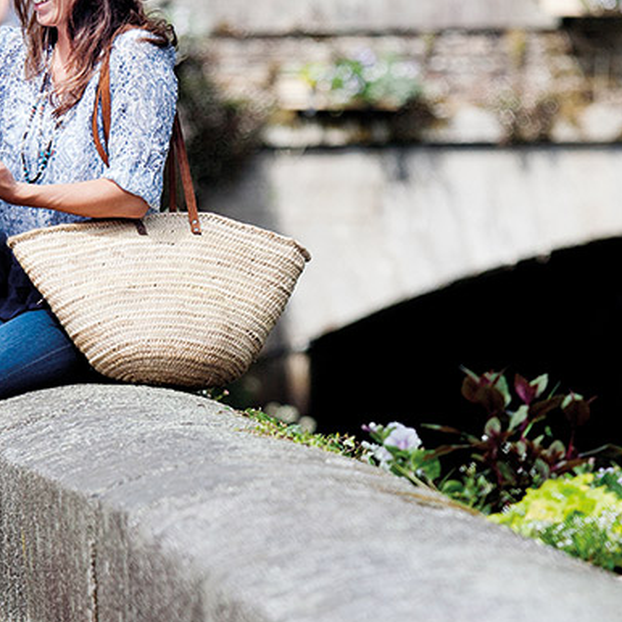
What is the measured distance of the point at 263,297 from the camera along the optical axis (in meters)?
6.92

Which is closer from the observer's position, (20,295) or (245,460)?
(245,460)

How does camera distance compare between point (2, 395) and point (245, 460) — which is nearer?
point (245, 460)

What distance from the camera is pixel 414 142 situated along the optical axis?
2922 cm

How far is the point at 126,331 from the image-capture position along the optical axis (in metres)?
6.67

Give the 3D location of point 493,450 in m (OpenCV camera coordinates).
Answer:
(0.36, 0.28, 8.03)

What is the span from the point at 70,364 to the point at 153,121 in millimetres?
435

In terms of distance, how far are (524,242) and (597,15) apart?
2.37 meters

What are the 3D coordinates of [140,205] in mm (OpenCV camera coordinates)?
(-282, -175, 6691)

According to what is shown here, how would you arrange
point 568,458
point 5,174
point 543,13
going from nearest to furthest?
point 5,174
point 568,458
point 543,13

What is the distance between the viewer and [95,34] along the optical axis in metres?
6.90

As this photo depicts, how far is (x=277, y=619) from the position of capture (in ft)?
13.3

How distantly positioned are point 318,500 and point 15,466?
1.30 meters

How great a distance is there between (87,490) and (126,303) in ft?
4.37

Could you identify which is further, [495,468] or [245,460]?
[495,468]

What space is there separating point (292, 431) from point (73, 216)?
547 mm

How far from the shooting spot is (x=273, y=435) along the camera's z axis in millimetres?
6375

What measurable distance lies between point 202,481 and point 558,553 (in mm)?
603

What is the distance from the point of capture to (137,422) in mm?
6000

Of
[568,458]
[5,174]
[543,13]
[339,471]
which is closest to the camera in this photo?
[339,471]

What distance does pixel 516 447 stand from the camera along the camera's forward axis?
8.00 m

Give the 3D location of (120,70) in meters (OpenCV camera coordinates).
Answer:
(-0.32, -0.41, 6.82)

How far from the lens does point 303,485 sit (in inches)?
195
